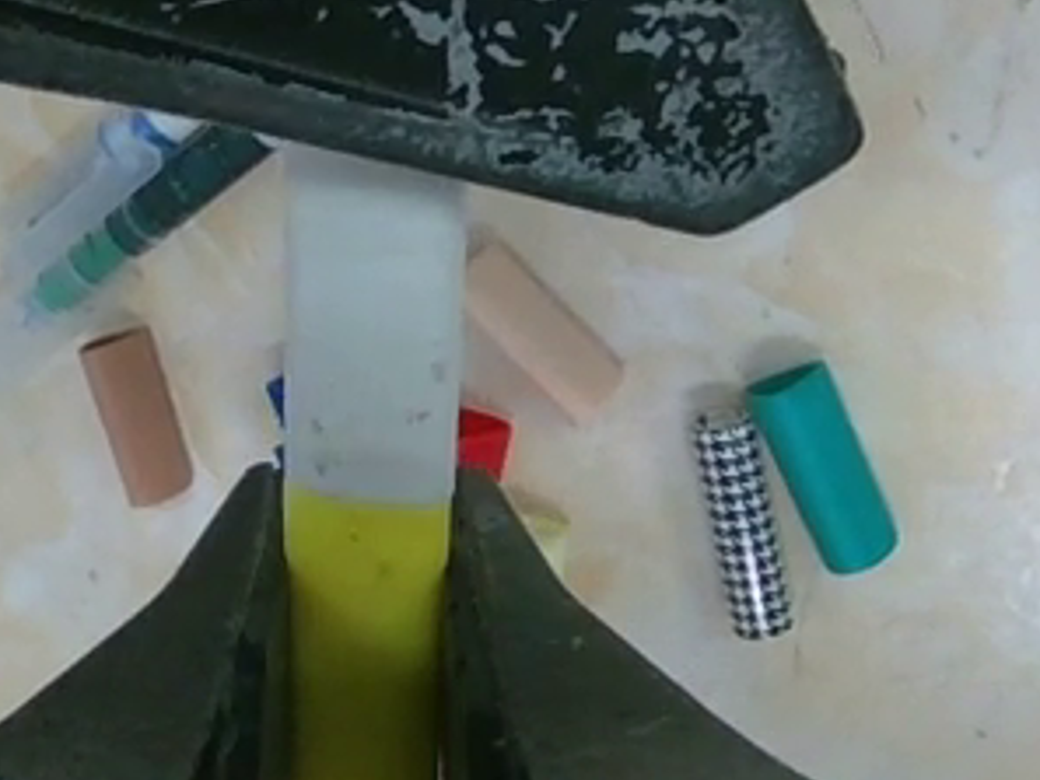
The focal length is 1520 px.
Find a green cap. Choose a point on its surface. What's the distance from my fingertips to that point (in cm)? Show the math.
Where the fingertips would meet: pixel (371, 511), depth ≈ 14.9 cm
Green cap: pixel (796, 400), depth ≈ 22.0 cm
Forward = object depth - fingertip depth = 22.0 - 14.9 = 7.1 cm
Right of the fingertips ≈ 6.2 cm
Down from the fingertips ≈ -0.7 cm
Total distance = √(forward² + right² + down²) = √(7.1² + 6.2² + (-0.7)²) = 9.5 cm
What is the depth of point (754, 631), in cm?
23.3
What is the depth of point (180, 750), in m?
0.08
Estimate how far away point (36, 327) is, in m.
0.28
